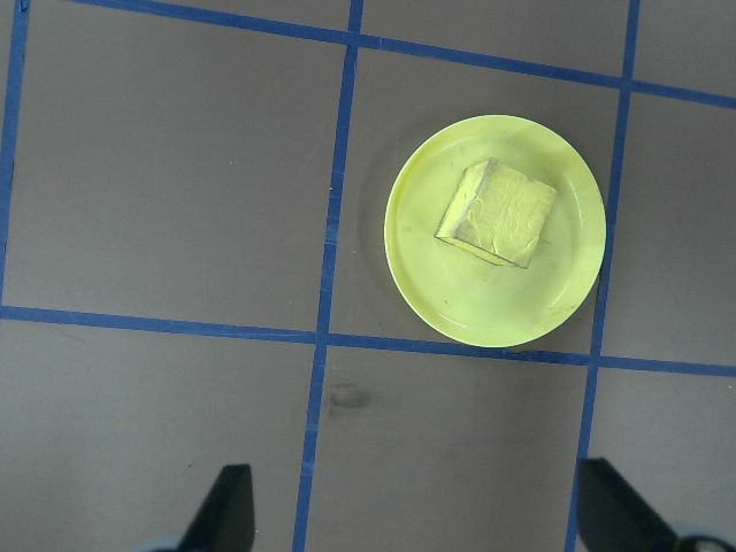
The estimated depth of point (190, 228) from the camera is 40.6 cm.
Point (424, 275) appears at a camera distance of 43.0 cm.
Measured from the camera, point (328, 190) is 41.9 cm away.
The depth of point (667, 297) is 46.7 cm.
The distance from the camera to point (658, 61) is 45.3 cm.
Measured point to point, point (190, 228) and point (352, 445) are 21.5 cm apart.
Along the camera's viewing axis, point (352, 445) is 43.4 cm out.
